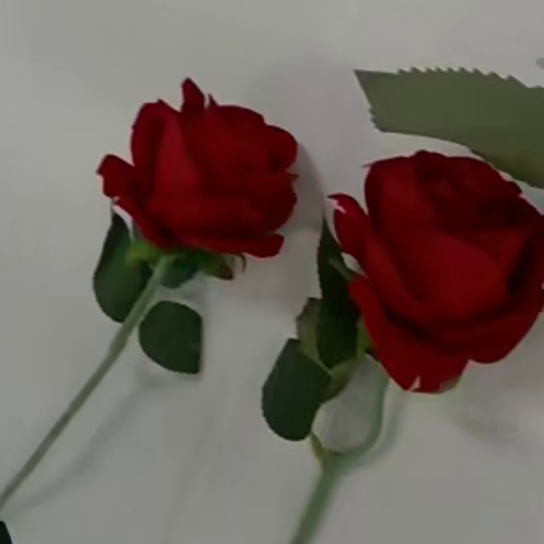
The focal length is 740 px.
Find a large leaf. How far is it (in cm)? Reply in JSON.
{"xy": [526, 133], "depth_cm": 20.0}
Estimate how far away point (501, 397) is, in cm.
29.8
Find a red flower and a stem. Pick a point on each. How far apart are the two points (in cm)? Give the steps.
Red flower: pixel (445, 266), depth ≈ 25.4 cm
Stem: pixel (118, 346), depth ≈ 37.0 cm
Gap in the image plane ≈ 15.5 cm
Depth gap = 37.0 - 25.4 = 11.6 cm
Distance = sqrt(gap in the image plane^2 + depth gap^2) = sqrt(15.5^2 + 11.6^2) = 19.4 cm
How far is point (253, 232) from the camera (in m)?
0.33
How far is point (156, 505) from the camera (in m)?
0.37
